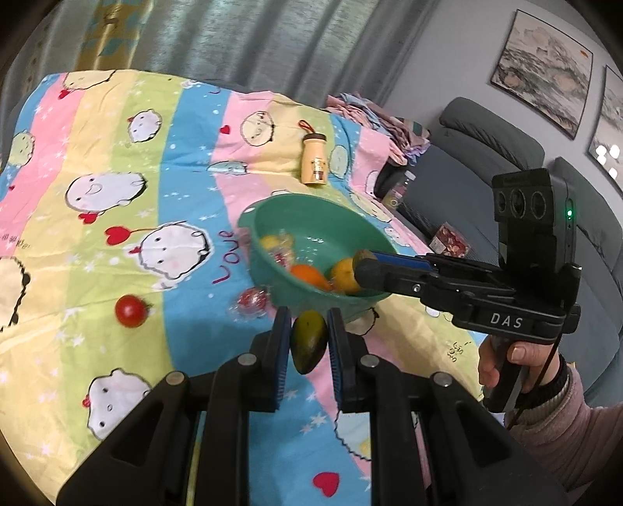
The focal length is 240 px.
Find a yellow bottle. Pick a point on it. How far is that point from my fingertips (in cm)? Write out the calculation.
Where the fingertips would meet: pixel (312, 316), depth: about 13.1 cm
Yellow bottle: pixel (314, 167), depth: about 58.7 cm
Ahead = object depth - fingertip depth = 58.7 - 13.1 = 45.6 cm
Right of the fingertips: about 0.6 cm
Down from the fingertips: about -25.7 cm
Distance = sqrt(ahead^2 + right^2 + down^2) = sqrt(45.6^2 + 0.6^2 + (-25.7)^2) = 52.3 cm
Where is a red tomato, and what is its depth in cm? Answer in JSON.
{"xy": [131, 310], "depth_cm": 17.1}
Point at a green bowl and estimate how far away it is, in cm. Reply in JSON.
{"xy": [327, 232], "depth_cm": 40.1}
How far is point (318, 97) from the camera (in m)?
1.054
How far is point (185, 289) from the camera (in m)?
0.241
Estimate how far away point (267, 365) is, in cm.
7.9
